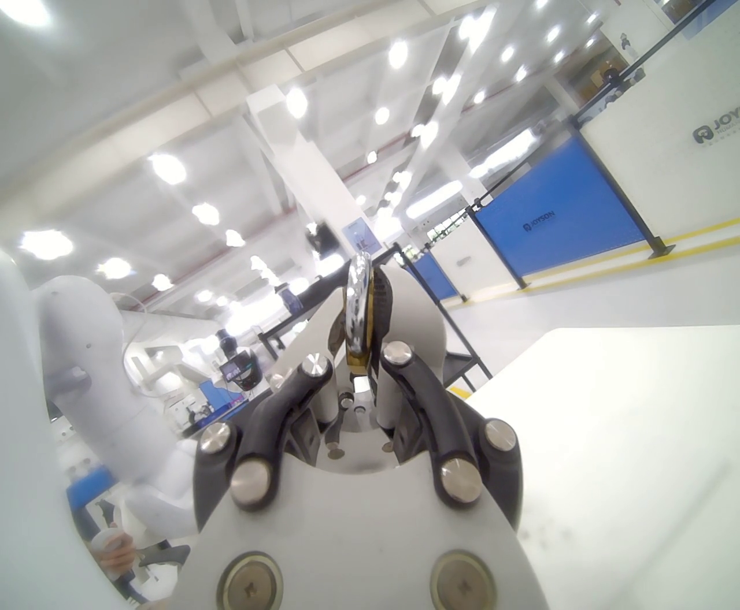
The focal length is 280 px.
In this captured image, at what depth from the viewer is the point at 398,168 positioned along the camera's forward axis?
6.051m

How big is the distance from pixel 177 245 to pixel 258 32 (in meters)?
3.373

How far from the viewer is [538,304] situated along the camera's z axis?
2.629 m

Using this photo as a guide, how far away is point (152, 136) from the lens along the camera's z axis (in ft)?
9.528

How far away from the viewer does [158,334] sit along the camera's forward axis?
5.279 metres

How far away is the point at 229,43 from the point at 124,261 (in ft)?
11.552

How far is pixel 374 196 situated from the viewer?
19.804 feet

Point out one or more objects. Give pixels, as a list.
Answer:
- chrome shackle [359,300]

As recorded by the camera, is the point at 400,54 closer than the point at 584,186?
No

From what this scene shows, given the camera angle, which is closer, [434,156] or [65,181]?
[65,181]

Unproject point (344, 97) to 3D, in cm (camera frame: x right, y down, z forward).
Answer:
(-33.8, -293.4, 404.9)

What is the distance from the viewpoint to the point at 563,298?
2.370 metres

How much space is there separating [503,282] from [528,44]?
4476 mm

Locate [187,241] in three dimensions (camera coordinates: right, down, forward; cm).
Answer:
(-311.0, -91.1, 470.9)

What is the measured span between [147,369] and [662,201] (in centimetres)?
702.5

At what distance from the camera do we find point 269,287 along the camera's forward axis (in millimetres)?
5976

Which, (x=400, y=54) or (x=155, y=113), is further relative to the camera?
(x=400, y=54)

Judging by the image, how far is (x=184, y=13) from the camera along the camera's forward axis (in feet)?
8.061
